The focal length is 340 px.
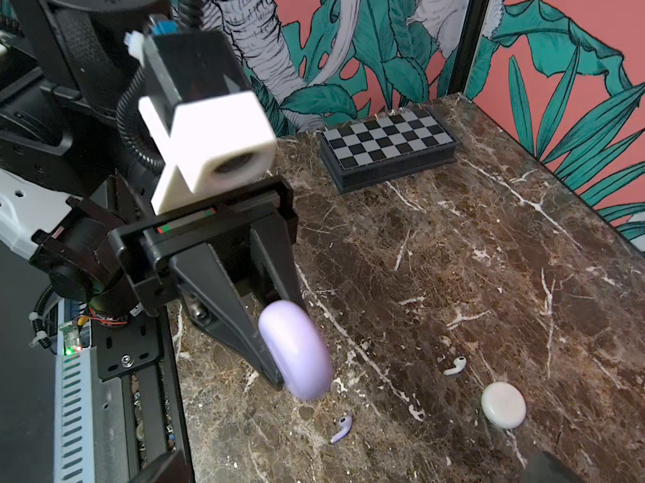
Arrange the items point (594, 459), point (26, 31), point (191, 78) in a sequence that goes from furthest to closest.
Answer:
point (594, 459)
point (26, 31)
point (191, 78)

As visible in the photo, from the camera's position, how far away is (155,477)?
0.080 meters

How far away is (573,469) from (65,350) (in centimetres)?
62.4

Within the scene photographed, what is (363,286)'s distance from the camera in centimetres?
49.5

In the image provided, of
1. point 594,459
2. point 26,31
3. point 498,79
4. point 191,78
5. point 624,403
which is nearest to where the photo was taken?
point 191,78

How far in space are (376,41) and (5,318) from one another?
29.63 inches

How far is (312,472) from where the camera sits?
1.148 ft

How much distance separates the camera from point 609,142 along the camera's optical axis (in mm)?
558

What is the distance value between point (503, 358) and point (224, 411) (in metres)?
0.356

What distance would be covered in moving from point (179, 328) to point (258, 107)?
0.400 meters

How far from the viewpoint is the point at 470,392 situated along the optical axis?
391mm

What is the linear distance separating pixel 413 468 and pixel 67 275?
1.354 ft

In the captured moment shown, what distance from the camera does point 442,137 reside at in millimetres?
653

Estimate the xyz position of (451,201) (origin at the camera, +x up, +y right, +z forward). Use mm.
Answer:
(64, 232, 599)

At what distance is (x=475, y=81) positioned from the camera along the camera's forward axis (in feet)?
2.662

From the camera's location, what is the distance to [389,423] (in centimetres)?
37.6

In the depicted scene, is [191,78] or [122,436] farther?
[122,436]

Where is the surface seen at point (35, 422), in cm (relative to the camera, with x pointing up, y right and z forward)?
(-19.3, -32.2, 39.7)

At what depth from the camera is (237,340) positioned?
193 millimetres

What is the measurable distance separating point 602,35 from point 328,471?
0.728 metres

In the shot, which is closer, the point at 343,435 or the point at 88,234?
the point at 343,435

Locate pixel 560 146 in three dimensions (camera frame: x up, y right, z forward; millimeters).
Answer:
(172, 466, 643)

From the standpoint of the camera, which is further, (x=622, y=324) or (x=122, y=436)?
(x=622, y=324)
